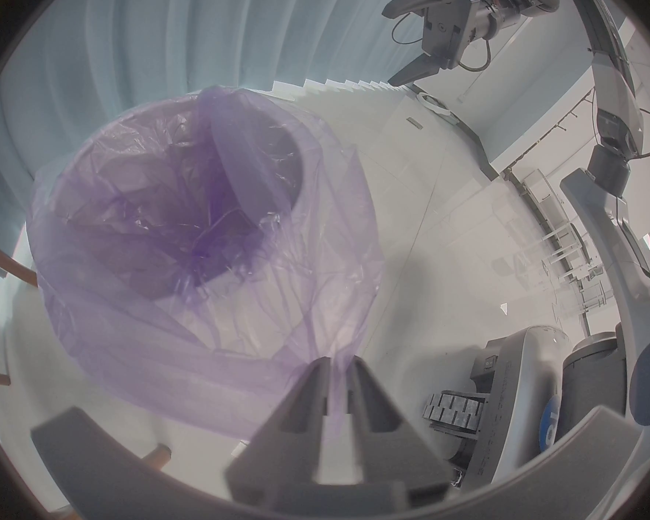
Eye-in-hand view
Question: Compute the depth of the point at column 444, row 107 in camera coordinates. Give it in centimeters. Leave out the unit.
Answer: 142.6

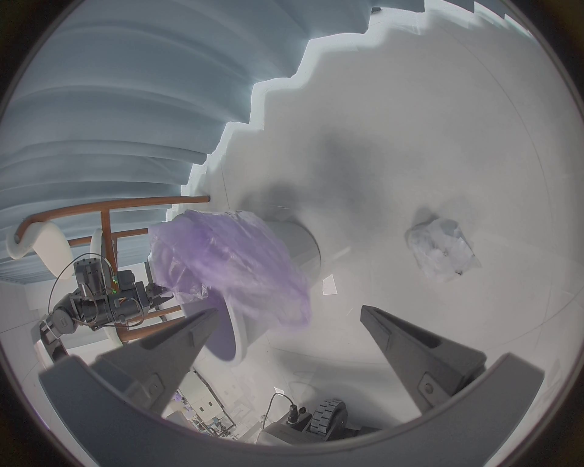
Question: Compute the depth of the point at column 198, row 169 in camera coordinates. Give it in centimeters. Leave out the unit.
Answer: 62.6

